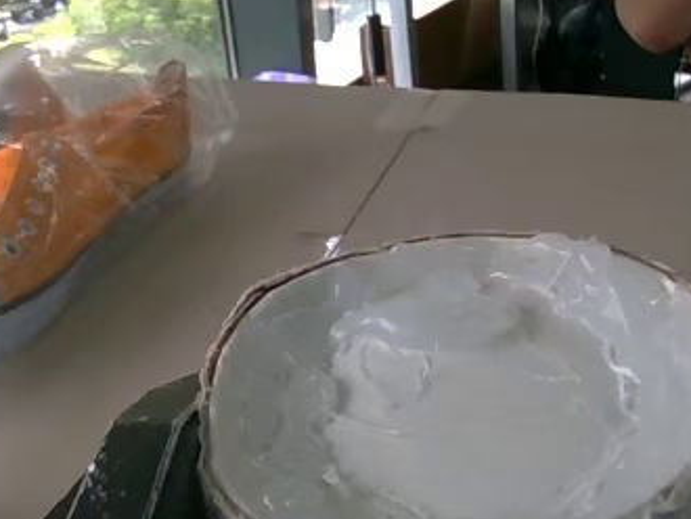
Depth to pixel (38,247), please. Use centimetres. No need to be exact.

39

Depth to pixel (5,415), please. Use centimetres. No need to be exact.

35

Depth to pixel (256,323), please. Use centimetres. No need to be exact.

9

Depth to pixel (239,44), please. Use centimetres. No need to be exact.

113

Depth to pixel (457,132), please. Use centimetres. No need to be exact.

59

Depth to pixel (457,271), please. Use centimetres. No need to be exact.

10

